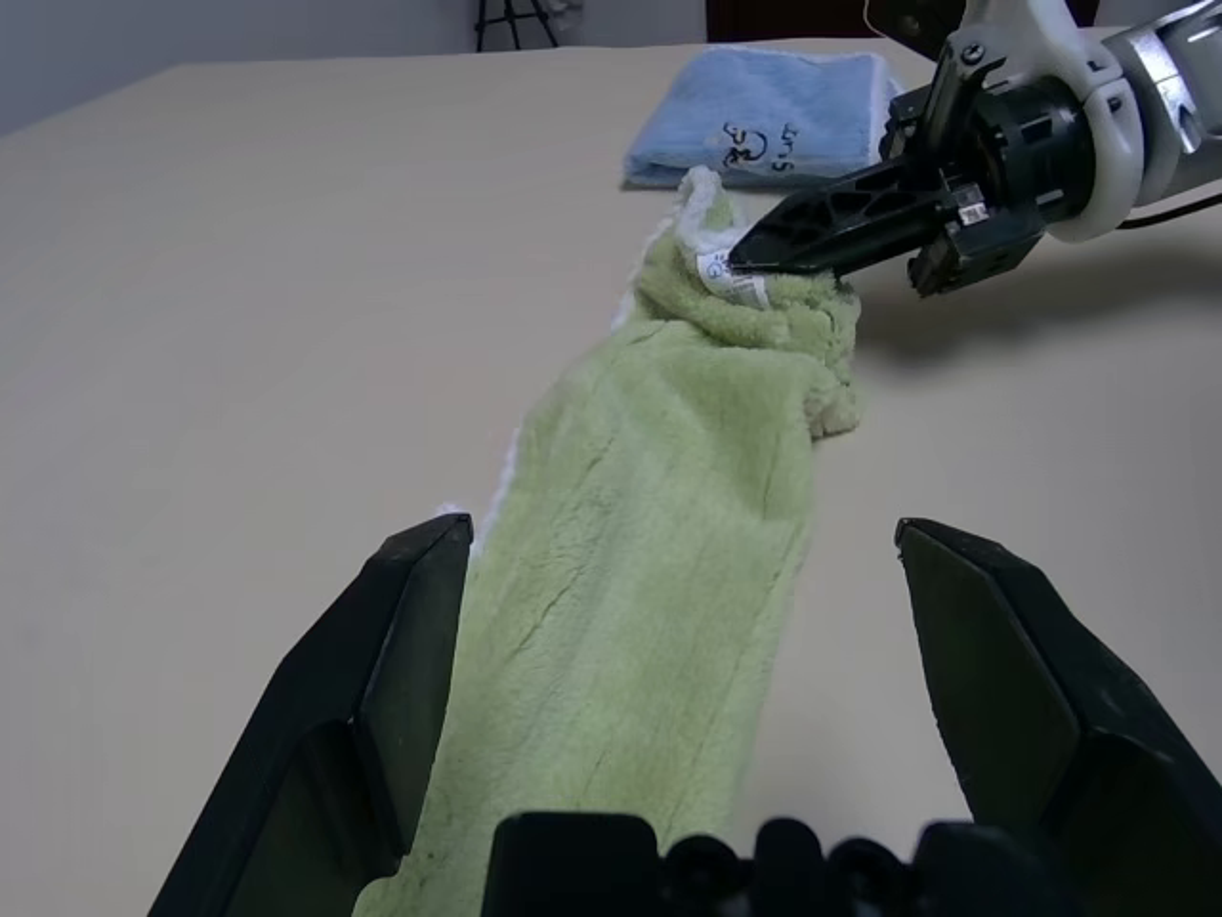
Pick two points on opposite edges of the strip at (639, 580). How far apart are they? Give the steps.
Actual size ≈ 10.9 cm
Endpoints: (484, 529), (781, 627)
Apparent size = √((781 − 484)² + (627 − 529)²) = 313 px
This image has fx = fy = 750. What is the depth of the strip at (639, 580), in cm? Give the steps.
Distance = focal length × actual size ÷ apparent size = 750 × 10.9 ÷ 313 = 26.1 cm
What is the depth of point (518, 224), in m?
0.49
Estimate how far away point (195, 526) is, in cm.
31.7
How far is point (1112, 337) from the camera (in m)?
0.31
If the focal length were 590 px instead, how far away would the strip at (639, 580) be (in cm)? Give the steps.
Distance = focal length × actual size ÷ apparent size = 590 × 10.9 ÷ 313 = 20.5 cm
